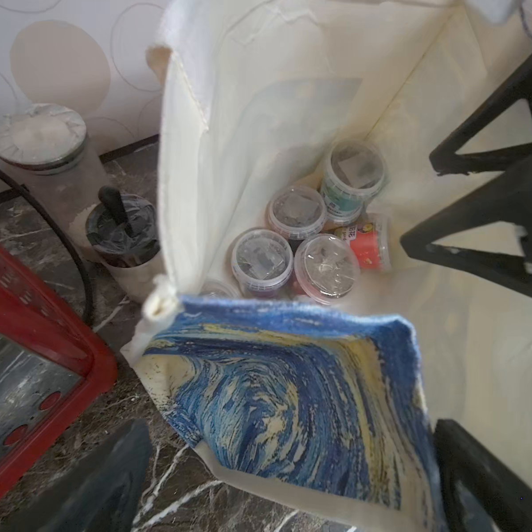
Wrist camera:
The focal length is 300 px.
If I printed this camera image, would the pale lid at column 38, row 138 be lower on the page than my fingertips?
no
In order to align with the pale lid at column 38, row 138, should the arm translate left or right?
left
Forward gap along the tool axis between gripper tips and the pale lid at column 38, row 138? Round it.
approximately 20cm
